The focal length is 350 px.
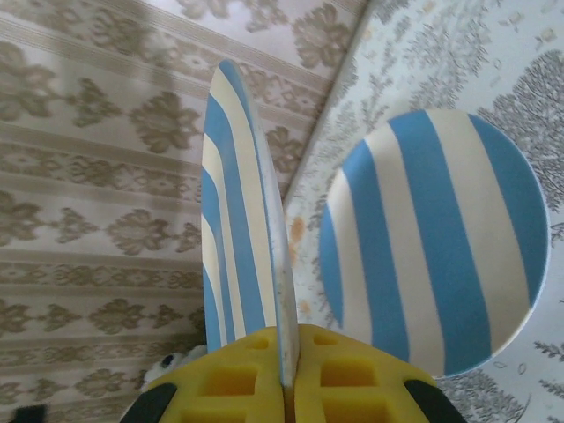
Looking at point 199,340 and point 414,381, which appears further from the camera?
point 199,340

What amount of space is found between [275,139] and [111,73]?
7.47 inches

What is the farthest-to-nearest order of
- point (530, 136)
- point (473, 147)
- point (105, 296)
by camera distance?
point (105, 296) > point (473, 147) > point (530, 136)

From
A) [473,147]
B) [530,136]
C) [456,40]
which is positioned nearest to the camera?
[530,136]

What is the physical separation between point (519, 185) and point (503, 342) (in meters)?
0.093

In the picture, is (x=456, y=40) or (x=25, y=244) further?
(x=25, y=244)

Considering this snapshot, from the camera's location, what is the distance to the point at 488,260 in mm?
217

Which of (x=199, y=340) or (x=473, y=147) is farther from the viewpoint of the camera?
(x=199, y=340)

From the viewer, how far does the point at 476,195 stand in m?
0.231

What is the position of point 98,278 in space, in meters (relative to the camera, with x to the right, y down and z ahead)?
(-0.235, 0.085, 0.431)

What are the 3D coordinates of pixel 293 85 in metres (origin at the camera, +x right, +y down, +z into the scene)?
(0.010, -0.147, 0.399)

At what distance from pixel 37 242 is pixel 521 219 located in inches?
17.77

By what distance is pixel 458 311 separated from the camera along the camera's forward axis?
0.228 meters

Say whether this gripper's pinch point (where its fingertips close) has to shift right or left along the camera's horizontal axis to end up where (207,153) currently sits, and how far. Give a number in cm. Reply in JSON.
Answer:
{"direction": "left", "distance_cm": 4.7}

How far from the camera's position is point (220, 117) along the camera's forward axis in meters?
0.170

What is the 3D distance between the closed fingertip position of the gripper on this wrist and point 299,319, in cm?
30.2

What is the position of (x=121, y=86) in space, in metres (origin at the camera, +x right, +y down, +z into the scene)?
(-0.159, -0.121, 0.332)

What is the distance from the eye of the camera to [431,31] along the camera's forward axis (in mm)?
283

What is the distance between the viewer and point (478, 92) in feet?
0.793

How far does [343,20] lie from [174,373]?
411 mm

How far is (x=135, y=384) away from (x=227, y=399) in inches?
23.85

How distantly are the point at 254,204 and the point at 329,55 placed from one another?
31.6 cm

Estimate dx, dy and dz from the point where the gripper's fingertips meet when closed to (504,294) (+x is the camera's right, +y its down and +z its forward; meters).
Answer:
(0.132, 0.015, 0.112)

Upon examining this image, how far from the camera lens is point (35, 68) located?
11.76 inches

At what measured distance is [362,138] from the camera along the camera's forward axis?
337 mm

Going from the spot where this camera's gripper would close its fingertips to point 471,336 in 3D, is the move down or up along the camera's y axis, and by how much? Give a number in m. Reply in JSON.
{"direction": "down", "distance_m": 0.043}

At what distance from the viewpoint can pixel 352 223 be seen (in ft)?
1.082
